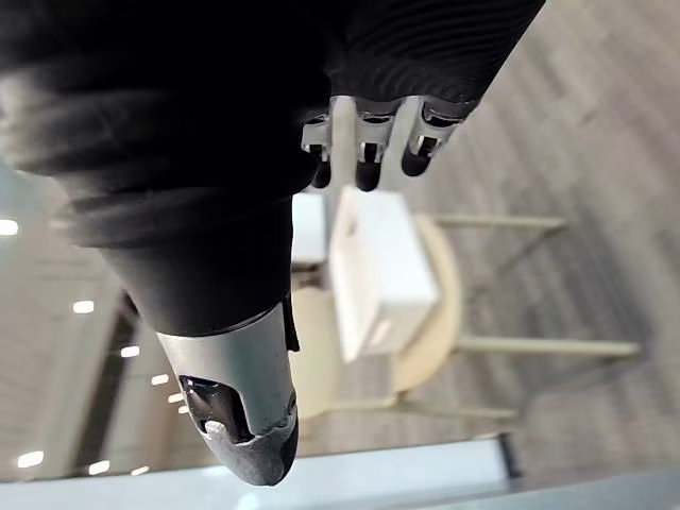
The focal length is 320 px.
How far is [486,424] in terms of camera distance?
0.990 metres

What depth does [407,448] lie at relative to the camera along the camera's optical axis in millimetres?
879

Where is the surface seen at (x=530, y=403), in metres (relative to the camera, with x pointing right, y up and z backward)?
(0.524, -0.359, -0.843)

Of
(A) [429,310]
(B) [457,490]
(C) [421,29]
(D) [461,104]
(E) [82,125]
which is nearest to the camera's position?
(E) [82,125]

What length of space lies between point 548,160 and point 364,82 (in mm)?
960

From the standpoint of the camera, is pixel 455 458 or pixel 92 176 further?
pixel 455 458

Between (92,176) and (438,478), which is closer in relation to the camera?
(92,176)

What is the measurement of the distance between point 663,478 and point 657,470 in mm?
15

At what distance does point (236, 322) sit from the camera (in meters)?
0.070

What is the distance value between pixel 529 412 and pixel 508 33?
1.011m

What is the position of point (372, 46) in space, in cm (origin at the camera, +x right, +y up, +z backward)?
(0.8, 4.6, -6.7)

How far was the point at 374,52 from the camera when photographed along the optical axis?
0.226ft

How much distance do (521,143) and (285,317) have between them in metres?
1.047

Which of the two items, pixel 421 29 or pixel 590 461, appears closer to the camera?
pixel 421 29

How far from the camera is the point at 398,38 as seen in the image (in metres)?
0.066

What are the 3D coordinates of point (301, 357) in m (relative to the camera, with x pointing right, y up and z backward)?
(-0.085, -0.253, -0.894)

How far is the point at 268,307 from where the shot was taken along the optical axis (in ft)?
0.239

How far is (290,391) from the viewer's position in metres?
0.103

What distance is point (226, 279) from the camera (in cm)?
6.2

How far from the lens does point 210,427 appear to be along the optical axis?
3.74 inches

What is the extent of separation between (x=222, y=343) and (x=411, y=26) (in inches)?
3.03

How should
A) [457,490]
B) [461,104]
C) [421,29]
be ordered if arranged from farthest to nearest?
[457,490] > [461,104] > [421,29]
